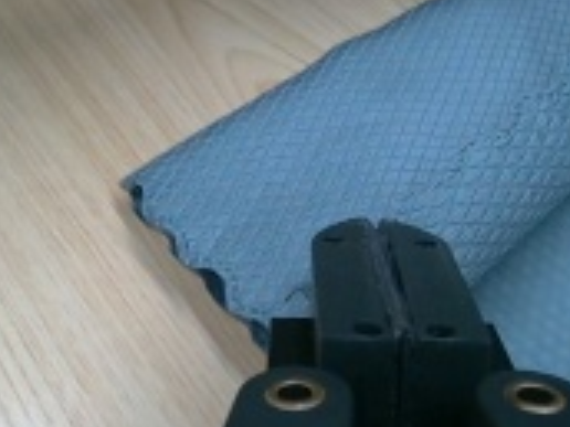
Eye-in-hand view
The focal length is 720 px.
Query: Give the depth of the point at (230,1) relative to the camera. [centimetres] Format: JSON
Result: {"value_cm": 19.7}
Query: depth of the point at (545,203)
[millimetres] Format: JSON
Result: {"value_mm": 132}
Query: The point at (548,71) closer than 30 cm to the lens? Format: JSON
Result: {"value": true}
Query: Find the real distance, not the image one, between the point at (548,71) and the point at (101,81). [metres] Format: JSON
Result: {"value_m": 0.104}
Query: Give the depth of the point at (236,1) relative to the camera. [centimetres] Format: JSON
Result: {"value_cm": 19.7}
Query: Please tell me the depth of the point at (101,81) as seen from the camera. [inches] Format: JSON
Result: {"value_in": 7.1}
